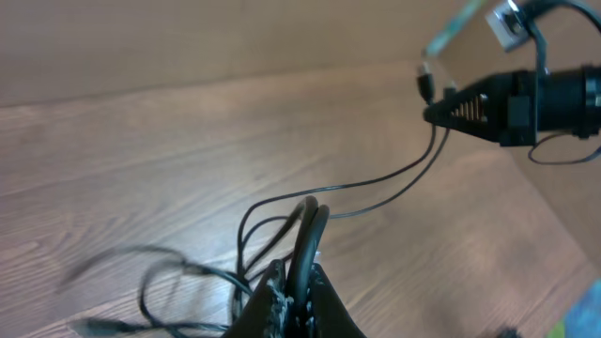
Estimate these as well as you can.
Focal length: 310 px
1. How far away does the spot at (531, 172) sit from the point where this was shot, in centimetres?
89.3 centimetres
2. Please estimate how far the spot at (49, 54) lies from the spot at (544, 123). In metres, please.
0.673 metres
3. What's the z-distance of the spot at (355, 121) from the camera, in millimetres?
779 millimetres
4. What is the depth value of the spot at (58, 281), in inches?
17.2 inches
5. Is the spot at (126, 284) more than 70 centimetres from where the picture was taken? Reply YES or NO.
NO
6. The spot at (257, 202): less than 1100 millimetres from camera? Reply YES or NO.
YES
